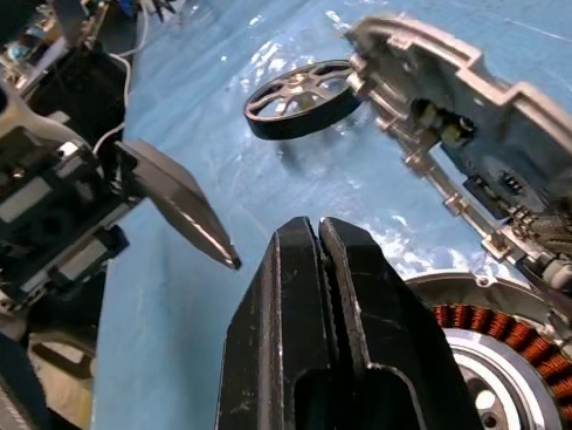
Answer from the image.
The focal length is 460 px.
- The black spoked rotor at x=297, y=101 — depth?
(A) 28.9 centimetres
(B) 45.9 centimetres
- A
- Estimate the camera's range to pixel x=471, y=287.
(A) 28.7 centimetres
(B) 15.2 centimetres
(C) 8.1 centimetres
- B
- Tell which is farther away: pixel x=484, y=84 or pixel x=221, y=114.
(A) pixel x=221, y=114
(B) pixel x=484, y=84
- A
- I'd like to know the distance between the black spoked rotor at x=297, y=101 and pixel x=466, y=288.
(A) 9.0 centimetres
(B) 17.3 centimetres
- B
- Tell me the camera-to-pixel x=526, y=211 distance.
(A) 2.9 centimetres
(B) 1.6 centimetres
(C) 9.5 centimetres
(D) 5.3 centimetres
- C
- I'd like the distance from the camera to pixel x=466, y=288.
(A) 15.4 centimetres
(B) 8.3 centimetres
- A
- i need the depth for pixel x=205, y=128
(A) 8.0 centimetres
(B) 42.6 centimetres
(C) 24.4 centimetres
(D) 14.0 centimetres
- B
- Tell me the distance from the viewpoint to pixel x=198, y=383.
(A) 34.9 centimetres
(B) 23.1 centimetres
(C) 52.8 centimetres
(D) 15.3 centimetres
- B
